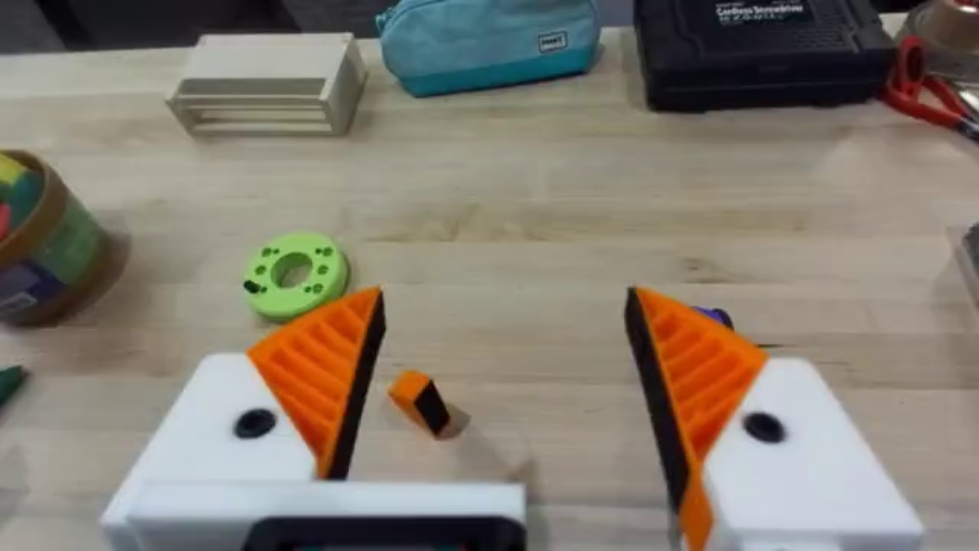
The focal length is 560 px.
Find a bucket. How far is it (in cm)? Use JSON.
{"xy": [55, 250], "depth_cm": 47.2}
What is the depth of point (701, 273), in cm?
47.9
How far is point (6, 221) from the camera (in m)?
0.455
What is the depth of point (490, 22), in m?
0.586
